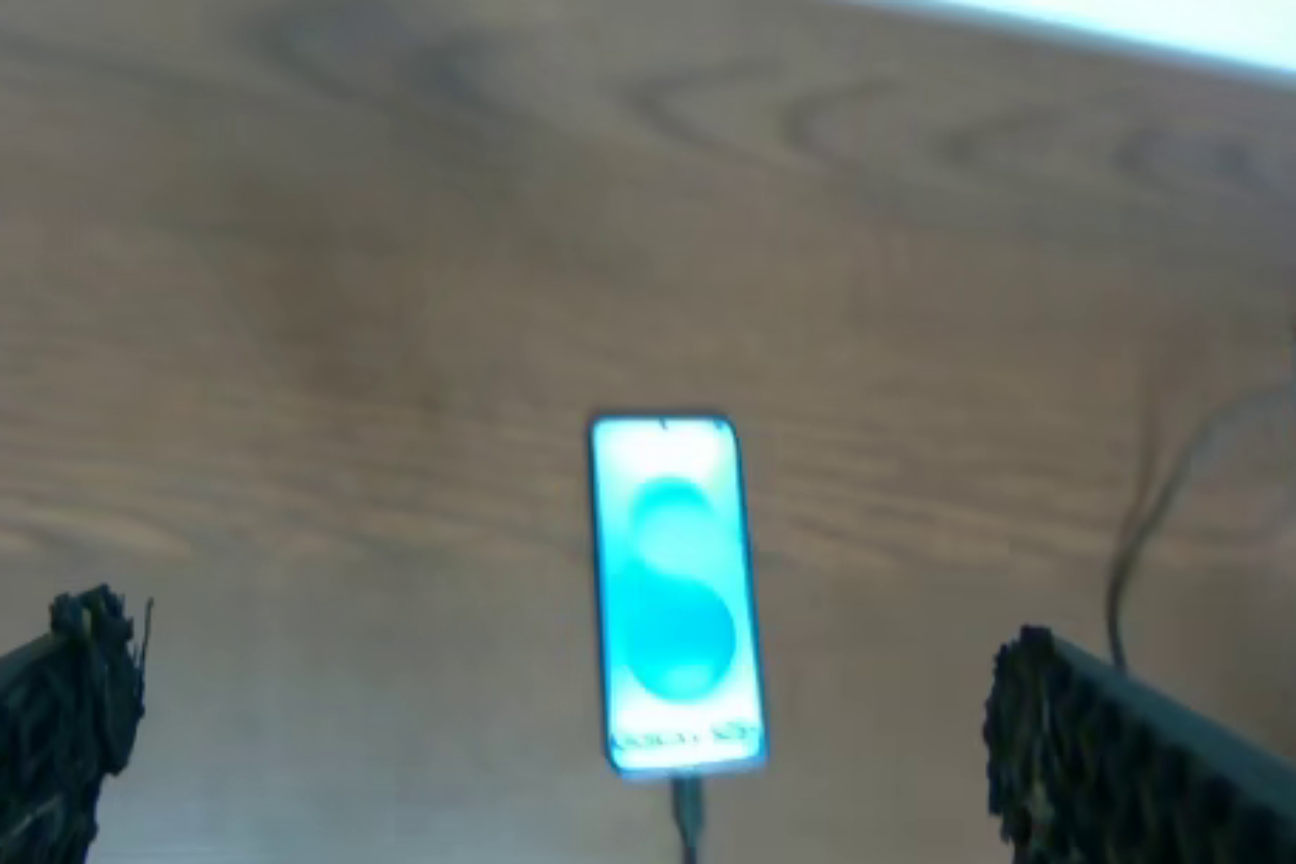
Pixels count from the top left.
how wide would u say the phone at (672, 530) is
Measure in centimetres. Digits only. 7.5
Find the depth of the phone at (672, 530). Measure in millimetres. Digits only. 432
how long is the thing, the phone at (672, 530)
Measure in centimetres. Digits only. 16.2
